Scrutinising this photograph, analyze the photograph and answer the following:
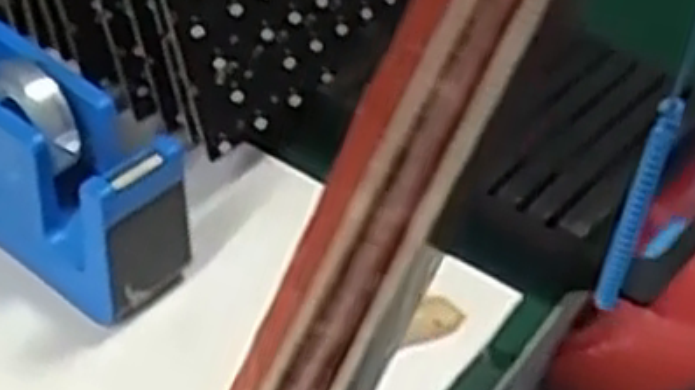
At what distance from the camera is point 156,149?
46.5 centimetres

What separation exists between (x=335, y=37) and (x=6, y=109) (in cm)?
17.2

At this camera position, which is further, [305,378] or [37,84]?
[37,84]

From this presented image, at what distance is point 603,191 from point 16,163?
24.6 cm

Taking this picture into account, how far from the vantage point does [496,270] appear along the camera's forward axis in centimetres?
53.1

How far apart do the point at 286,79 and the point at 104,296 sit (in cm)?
14.2

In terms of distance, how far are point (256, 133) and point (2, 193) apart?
121 millimetres

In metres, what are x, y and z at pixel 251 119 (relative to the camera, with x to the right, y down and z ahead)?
(-0.045, -0.035, 0.551)

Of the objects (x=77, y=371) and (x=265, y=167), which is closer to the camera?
(x=77, y=371)

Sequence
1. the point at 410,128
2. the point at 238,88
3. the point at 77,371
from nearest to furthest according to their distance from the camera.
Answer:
the point at 410,128 < the point at 77,371 < the point at 238,88

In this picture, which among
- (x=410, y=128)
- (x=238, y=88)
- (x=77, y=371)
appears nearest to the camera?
(x=410, y=128)

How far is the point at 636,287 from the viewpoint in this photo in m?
0.52

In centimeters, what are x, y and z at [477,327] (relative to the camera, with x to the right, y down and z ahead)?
(5.5, 5.7, 51.0)

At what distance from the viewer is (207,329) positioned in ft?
1.64

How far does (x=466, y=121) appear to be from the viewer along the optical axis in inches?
6.25

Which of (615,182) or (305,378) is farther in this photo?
(615,182)

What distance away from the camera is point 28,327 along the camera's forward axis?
0.49 metres

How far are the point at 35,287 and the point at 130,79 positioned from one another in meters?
0.11

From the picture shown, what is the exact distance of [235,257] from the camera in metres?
0.52

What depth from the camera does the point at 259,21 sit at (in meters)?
0.54

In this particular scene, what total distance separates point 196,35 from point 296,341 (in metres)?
0.37

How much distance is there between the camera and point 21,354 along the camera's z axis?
1.576 feet

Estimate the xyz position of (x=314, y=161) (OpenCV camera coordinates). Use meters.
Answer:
(-0.016, -0.016, 0.578)
